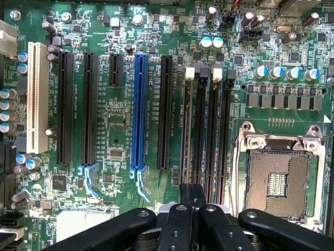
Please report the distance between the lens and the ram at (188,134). 19.2 centimeters.
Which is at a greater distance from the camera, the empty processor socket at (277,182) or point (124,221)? The empty processor socket at (277,182).
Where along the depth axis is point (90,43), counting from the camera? 19.4 centimeters.
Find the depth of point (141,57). 18.4 centimeters.
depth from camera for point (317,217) 19.4 centimeters.
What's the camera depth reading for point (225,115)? 19.0 centimeters.
